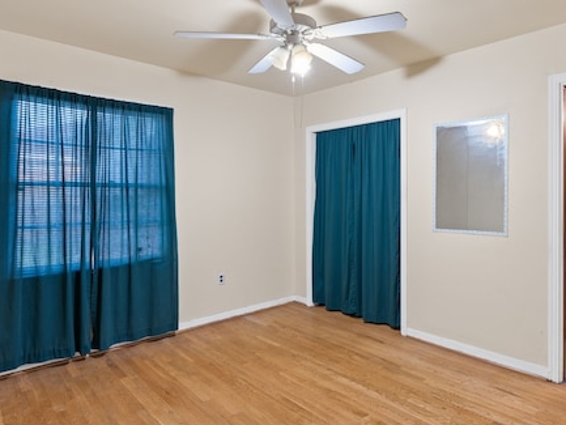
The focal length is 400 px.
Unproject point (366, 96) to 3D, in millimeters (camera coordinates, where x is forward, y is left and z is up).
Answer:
(4024, -876, 1205)

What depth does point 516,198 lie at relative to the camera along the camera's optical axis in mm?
2918

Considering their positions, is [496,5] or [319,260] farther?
[319,260]

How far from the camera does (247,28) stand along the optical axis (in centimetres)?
285

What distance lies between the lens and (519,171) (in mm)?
2899

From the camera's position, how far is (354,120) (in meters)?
4.15

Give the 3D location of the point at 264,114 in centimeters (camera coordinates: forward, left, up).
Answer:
(462, 20, 114)

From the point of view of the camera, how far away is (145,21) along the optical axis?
2.83m

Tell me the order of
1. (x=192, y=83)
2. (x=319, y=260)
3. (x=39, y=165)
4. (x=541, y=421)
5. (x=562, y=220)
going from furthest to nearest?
(x=319, y=260), (x=192, y=83), (x=39, y=165), (x=562, y=220), (x=541, y=421)

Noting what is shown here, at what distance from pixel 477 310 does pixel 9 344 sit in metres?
3.60

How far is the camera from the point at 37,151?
3166 millimetres

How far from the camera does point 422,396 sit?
2585 mm

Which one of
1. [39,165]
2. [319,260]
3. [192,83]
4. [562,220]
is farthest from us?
[319,260]

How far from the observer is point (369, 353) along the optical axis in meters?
3.34

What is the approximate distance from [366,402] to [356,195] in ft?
7.44

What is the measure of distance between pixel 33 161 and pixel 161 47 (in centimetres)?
131

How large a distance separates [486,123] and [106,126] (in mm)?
3164

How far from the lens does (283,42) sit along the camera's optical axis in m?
2.47

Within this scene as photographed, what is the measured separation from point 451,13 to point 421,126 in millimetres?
1131

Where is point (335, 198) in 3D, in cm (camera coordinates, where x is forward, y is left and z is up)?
(452, -62, 17)

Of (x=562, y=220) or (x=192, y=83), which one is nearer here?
(x=562, y=220)

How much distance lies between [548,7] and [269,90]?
113 inches

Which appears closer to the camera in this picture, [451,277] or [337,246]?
[451,277]
